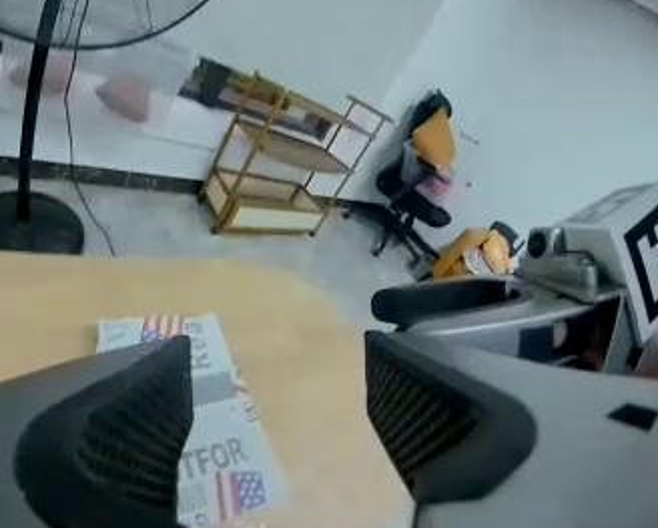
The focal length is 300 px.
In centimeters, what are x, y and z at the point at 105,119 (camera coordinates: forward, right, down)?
(73.5, -72.1, -44.4)

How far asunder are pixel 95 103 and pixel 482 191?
2.395 metres

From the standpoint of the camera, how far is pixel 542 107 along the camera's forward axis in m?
1.779

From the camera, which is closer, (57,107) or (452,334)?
(452,334)

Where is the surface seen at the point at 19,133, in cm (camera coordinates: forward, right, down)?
(62.4, -102.7, -38.2)

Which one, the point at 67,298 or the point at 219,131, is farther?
the point at 219,131

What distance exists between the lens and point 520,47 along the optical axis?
1.728 m

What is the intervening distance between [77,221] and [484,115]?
252.7 centimetres

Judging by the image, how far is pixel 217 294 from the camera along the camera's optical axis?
502 mm

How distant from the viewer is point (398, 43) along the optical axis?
1.443m

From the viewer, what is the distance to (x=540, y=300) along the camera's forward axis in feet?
0.554

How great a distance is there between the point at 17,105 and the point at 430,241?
266.4 cm

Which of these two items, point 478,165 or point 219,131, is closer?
point 219,131

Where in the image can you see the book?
[223, 454]

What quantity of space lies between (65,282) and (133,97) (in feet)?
2.293

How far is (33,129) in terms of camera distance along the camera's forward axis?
18.20 inches

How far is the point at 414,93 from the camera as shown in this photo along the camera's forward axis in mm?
1705

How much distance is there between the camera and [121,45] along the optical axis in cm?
42.6
